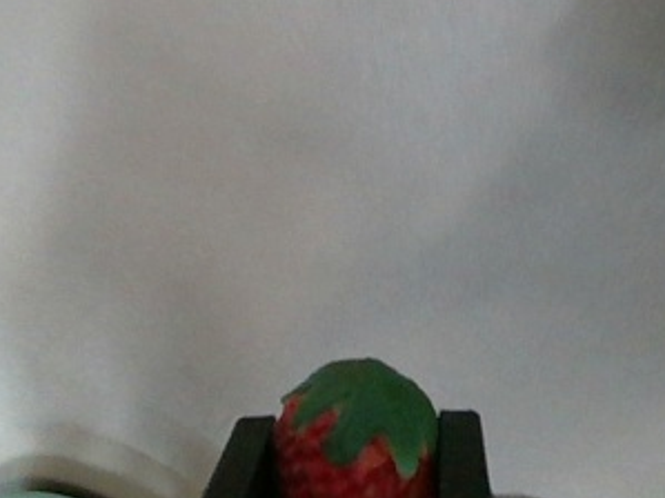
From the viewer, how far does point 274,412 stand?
1.137 feet

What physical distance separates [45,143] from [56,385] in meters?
0.149

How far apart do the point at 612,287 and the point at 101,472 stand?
30.1cm

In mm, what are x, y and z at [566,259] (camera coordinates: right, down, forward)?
(65, 3, 235)

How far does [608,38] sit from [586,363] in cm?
10.9

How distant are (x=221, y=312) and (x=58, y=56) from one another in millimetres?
106

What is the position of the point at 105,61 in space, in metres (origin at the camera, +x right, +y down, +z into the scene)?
(-0.067, -0.056, 0.259)

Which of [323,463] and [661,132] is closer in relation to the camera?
[323,463]

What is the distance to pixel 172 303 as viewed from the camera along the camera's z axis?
0.327m

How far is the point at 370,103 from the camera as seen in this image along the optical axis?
228 mm

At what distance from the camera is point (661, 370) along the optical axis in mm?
248

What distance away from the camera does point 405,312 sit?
0.909ft

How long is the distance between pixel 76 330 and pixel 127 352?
0.93 inches

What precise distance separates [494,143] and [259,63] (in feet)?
0.224

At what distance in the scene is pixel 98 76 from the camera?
10.42 inches

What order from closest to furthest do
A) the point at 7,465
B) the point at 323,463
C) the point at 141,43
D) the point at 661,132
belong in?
the point at 323,463
the point at 661,132
the point at 141,43
the point at 7,465

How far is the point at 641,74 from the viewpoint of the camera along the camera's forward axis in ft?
0.626

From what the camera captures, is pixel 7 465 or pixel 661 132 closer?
pixel 661 132

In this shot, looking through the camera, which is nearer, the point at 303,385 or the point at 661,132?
the point at 303,385

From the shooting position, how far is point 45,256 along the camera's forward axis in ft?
1.121

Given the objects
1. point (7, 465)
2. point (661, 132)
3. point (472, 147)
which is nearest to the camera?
point (661, 132)

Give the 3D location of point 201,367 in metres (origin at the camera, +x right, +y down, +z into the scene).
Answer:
(-0.050, 0.045, 0.348)

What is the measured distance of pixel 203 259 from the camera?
0.302m
